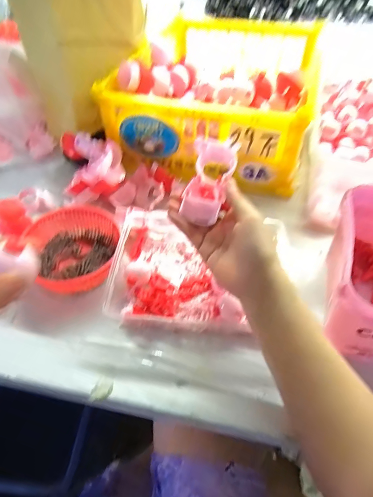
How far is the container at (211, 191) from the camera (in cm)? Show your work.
Opposite edges: (218, 140), (197, 226)
Real span: about 10.1 cm
Span in the image = sqrt((218 - 197)^2 + (226 - 140)^2) = 89 px
Focal length: about 330 px
Distance = focal length * real span / span in the image = 330 * 10.1 / 89 = 37.4 cm
